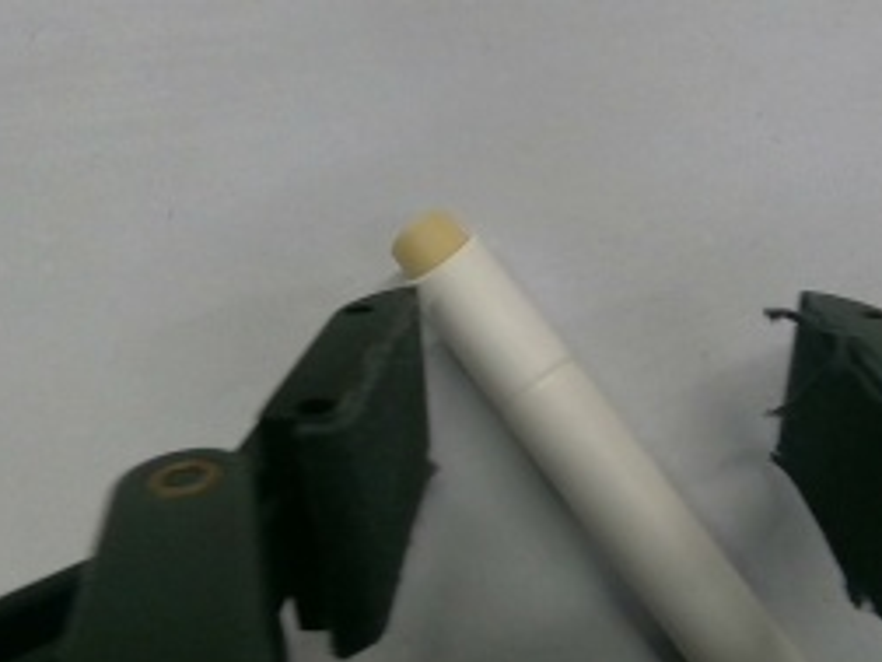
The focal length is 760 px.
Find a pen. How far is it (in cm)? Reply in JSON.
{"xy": [638, 509], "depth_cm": 10.3}
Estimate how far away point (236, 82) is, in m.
0.12
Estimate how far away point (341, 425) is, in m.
0.07
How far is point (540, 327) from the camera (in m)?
0.11
